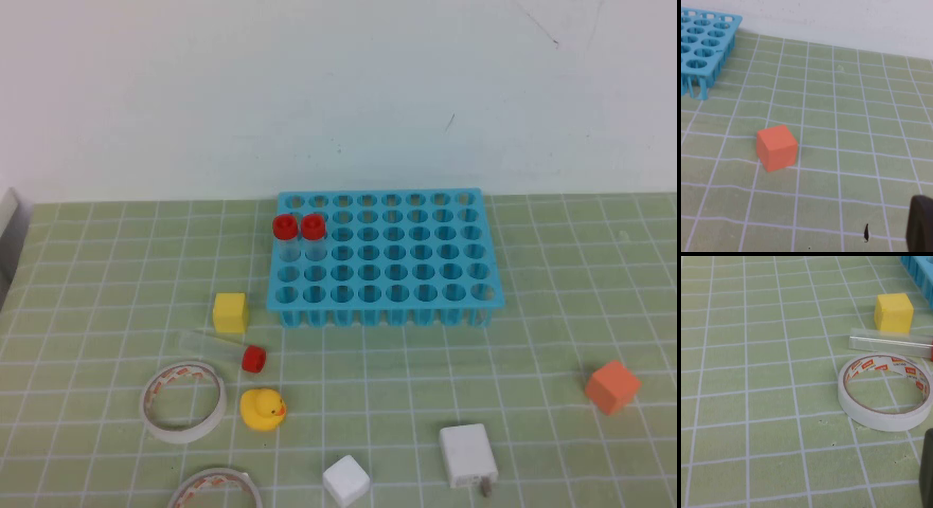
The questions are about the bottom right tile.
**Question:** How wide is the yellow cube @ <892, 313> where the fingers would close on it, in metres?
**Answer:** 0.047 metres

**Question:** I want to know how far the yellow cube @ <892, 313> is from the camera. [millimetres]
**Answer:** 454 millimetres

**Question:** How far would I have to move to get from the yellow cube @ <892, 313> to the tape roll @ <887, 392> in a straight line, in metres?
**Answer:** 0.103 metres

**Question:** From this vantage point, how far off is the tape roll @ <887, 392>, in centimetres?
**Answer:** 40.0 centimetres

